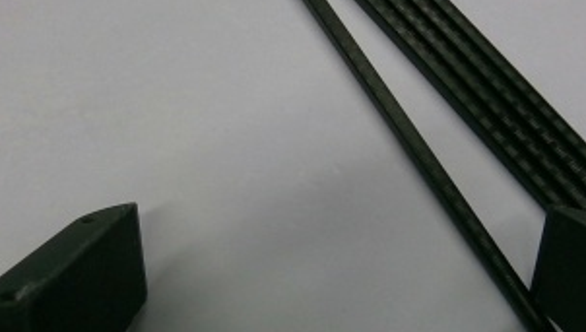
(1) Estimate depth: the point at <390, 230>. Answer in a sentence.
Solution: It's about 10.6 centimetres away.
(2) What's the camera depth reading for the point at <453, 138>? Answer in a sentence.
Solution: The camera is 11.7 centimetres from the point at <453, 138>.
(3) Checking: how far is the single thin black rod at <431, 183> from my camera right now? Tell me briefly.
Solution: Roughly 11.0 centimetres from the viewpoint.
(4) Are the camera and the point at <408, 90> less than 20 centimetres apart? Return a boolean.
Solution: True
(5) Now find how far the single thin black rod at <431, 183> is from the point at <453, 138>. Tell me briefly.
Solution: approx 1.6 centimetres
